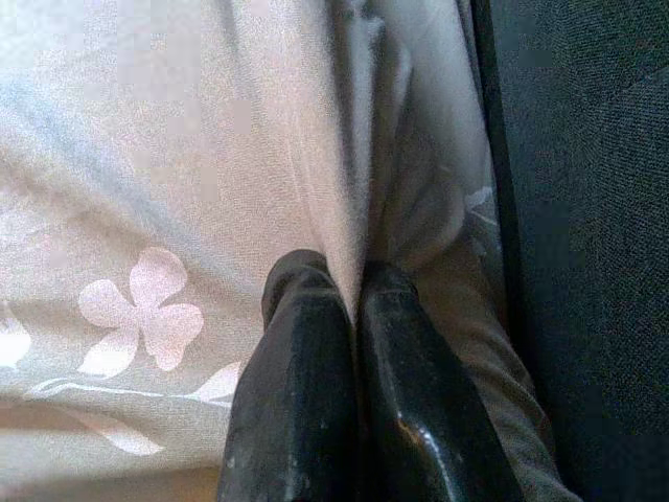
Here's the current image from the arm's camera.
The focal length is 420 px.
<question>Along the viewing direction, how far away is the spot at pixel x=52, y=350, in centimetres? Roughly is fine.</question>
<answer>12 centimetres</answer>
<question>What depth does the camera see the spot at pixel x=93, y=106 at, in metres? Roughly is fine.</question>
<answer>0.13 metres</answer>
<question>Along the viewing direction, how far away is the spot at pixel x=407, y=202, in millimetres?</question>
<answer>119 millimetres</answer>
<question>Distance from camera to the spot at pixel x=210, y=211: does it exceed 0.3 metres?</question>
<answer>no</answer>
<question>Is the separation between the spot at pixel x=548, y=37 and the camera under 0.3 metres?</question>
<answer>yes</answer>
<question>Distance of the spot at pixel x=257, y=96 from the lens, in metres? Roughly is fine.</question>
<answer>0.12 metres</answer>
